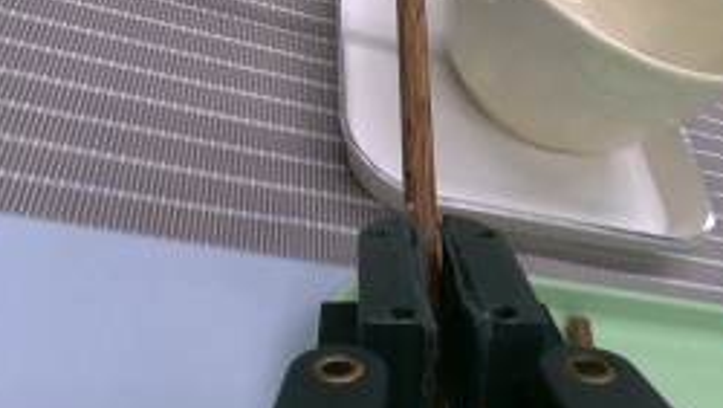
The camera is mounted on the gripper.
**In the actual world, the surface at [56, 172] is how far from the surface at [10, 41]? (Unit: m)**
0.054

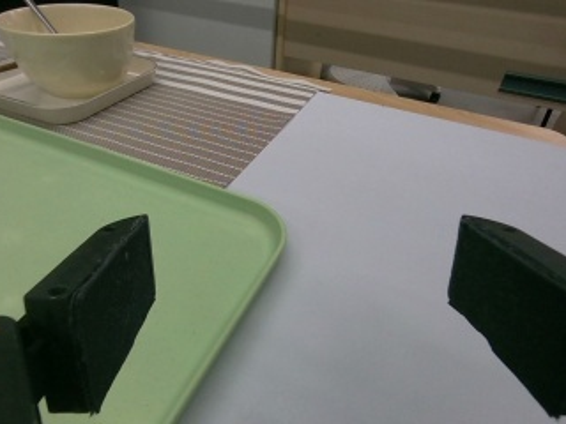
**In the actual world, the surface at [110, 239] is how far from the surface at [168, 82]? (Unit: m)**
0.381

